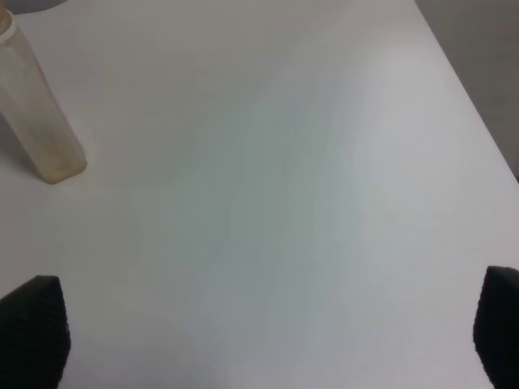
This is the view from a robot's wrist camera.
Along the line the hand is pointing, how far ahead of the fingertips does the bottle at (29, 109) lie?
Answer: ~13.3in
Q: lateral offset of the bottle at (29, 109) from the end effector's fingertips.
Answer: 8.1in left
